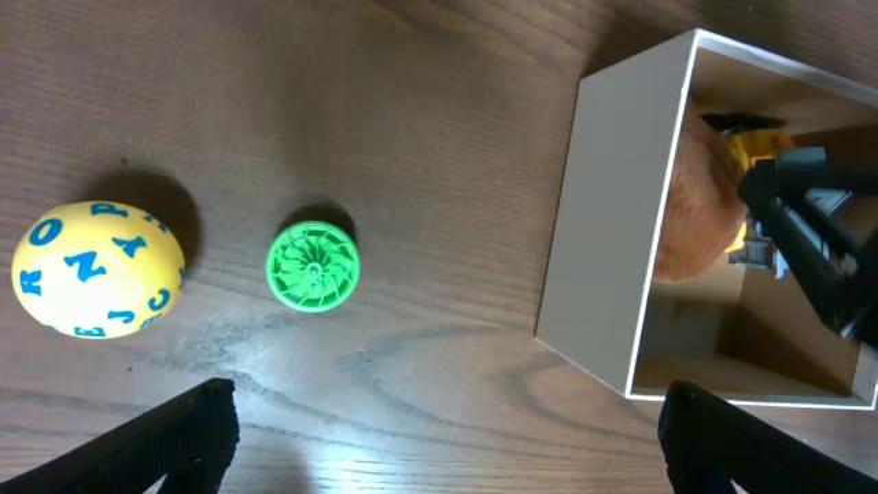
(1) Which direction and how far sideways to align the fingertips with the green round toy seen at (314, 264)?
Solution: Left: 7.1 centimeters.
(2) Do you know how far the fingertips are from the yellow lettered ball seen at (95, 268)?
Solution: Around 17.5 centimeters.
(3) Measured only along the gripper's pointing direction, how far away from the fingertips is the green round toy seen at (314, 264)?
Solution: Around 14.9 centimeters.
